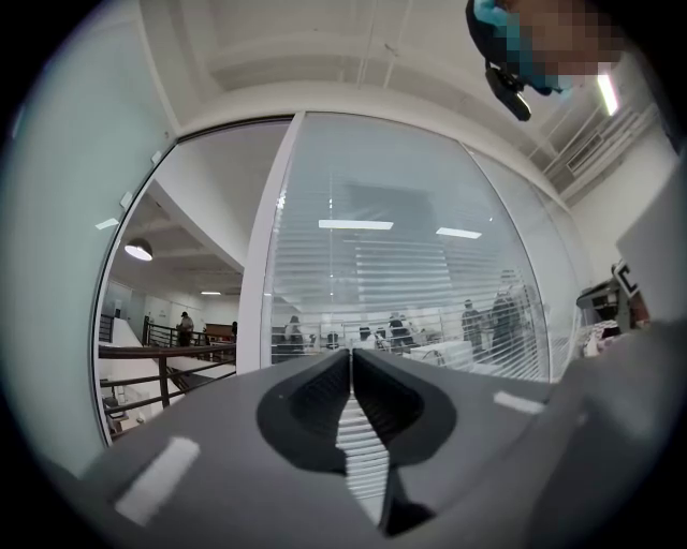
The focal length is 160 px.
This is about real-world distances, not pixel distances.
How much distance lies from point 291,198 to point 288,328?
37.8cm

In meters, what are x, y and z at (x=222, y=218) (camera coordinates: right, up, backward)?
(-1.512, 0.670, -1.645)

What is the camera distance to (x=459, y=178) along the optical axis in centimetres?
64.1

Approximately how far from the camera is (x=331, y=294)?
385mm

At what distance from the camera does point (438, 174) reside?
62.0cm

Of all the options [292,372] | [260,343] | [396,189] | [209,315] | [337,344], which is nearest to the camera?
[292,372]

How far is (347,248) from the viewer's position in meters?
0.432

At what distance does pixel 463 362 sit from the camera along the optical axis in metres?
0.360

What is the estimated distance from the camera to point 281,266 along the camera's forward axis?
0.386 meters

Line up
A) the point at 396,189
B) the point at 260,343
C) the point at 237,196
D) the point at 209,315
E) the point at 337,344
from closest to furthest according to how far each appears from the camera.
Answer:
1. the point at 260,343
2. the point at 337,344
3. the point at 396,189
4. the point at 237,196
5. the point at 209,315

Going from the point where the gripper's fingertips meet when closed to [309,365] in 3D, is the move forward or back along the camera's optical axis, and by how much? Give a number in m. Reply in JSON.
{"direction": "back", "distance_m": 0.035}

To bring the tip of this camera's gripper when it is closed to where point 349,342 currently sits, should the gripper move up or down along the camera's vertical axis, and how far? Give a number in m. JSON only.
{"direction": "down", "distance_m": 0.107}

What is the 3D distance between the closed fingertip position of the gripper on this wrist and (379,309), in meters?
0.291

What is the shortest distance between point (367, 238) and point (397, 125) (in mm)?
910

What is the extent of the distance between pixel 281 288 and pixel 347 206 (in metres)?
0.312

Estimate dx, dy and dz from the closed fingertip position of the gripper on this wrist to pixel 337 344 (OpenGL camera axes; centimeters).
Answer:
(-2.8, -11.1, -23.8)

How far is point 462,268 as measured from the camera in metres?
0.462

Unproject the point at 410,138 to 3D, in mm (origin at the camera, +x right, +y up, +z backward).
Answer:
(360, 753, -718)

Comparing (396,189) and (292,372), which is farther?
(396,189)

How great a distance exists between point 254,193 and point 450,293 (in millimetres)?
2657

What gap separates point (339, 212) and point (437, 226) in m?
0.337

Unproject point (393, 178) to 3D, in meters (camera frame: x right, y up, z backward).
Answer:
(0.181, 0.364, -0.559)

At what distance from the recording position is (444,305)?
41.5 centimetres

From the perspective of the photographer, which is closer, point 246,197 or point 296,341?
point 296,341

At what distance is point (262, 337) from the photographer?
31.2 centimetres

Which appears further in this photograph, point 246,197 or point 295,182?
point 246,197

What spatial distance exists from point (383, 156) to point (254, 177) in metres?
2.103
